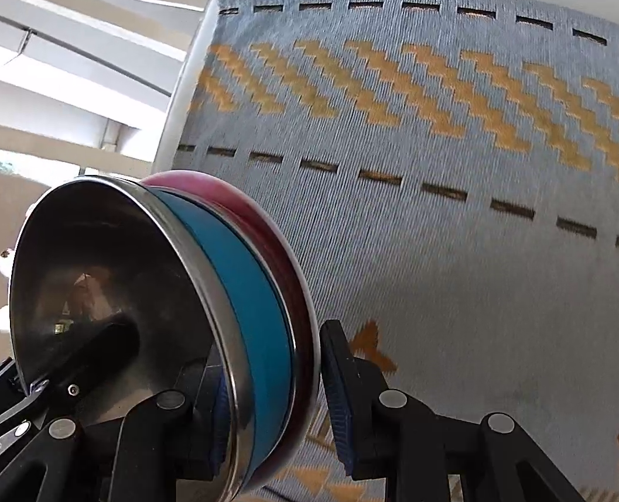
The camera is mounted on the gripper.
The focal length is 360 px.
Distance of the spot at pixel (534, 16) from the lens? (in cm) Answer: Somewhere near 14.6 cm.
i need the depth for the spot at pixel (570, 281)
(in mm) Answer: 141 mm or so.
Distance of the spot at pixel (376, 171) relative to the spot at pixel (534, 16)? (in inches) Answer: ~5.5 in
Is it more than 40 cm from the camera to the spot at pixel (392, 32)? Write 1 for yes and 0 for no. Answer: 0
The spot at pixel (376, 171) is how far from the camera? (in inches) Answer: Maybe 7.4 in.
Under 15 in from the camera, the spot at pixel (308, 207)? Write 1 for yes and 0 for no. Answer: 1
